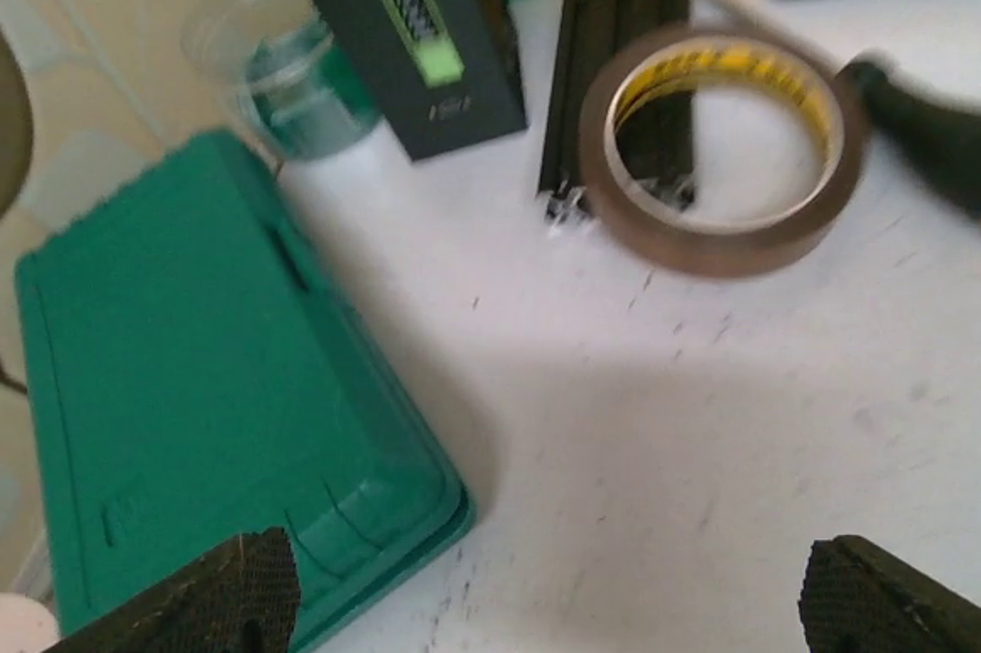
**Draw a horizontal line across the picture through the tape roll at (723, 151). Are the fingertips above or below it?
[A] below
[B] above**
[A]

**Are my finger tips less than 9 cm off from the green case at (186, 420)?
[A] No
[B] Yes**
[A]

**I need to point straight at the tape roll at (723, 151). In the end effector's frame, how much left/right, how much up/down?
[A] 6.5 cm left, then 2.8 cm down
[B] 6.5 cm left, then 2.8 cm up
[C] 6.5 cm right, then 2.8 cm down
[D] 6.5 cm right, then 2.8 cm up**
[D]

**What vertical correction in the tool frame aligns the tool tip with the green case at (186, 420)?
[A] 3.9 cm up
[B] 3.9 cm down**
[B]

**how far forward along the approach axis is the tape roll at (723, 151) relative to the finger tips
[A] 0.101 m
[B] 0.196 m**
[B]

